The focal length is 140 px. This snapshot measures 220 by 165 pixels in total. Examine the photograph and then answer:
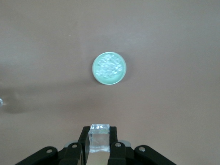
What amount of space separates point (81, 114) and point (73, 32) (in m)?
0.37

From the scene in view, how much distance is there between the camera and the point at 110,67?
595 mm

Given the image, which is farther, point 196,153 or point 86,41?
point 196,153

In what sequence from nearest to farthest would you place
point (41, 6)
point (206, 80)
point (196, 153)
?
point (41, 6) < point (206, 80) < point (196, 153)

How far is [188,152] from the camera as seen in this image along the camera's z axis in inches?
27.90

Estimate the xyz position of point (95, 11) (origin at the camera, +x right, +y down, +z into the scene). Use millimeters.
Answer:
(-62, -295, 578)

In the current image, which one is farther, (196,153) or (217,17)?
(196,153)

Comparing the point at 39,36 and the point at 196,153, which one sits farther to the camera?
the point at 196,153

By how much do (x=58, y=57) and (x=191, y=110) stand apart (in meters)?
0.66

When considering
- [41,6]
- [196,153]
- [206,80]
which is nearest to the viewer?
[41,6]

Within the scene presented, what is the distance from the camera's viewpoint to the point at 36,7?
56.8cm

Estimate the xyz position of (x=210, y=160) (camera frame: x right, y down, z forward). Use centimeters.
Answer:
(52.1, 40.2, 72.0)

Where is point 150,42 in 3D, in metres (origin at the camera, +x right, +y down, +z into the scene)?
(0.174, -0.174, 0.606)

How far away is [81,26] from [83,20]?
0.085ft

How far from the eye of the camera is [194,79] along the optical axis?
2.101ft

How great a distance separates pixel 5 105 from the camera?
637mm

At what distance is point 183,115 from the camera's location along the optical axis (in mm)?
670

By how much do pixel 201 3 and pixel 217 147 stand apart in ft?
2.26

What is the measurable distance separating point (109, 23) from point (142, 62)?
21.8 cm

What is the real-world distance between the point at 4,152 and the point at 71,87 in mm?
480

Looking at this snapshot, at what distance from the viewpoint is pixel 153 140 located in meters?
0.69

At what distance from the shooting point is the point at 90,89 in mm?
635

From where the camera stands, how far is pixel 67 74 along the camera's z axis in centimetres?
62.0
